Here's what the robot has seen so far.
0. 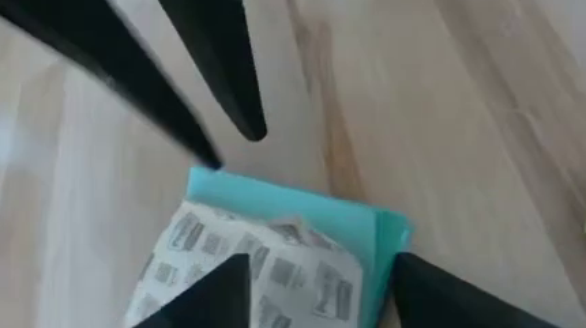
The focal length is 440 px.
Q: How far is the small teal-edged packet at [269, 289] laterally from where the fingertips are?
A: 14 mm left
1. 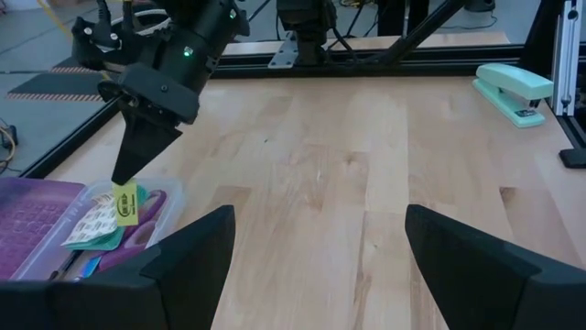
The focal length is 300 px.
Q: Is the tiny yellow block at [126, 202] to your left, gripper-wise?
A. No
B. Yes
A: B. Yes
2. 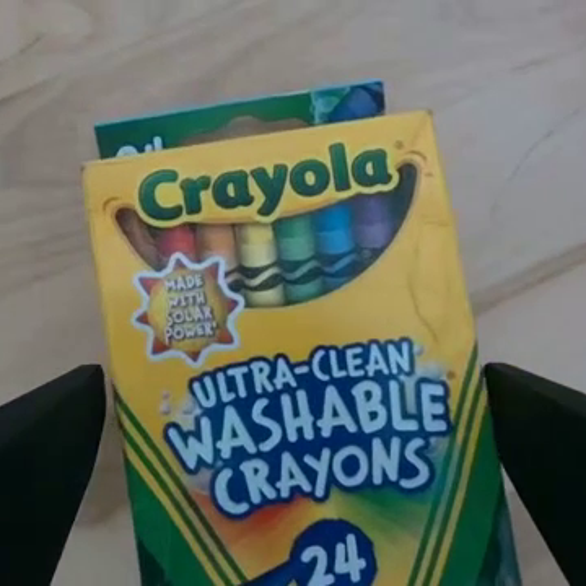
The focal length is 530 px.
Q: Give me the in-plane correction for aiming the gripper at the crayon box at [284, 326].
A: 3 mm left and 17 mm up
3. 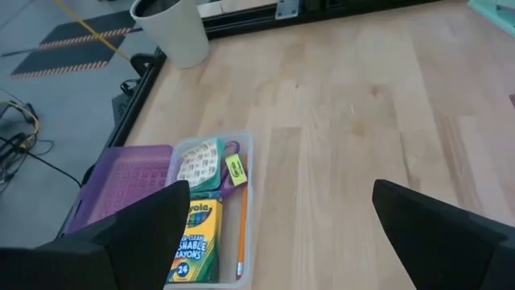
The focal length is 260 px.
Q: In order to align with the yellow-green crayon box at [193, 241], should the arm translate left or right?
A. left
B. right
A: A. left
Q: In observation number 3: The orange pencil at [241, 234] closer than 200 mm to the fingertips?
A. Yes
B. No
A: B. No
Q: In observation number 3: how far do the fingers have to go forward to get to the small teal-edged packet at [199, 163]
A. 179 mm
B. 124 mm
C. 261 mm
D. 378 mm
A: C. 261 mm
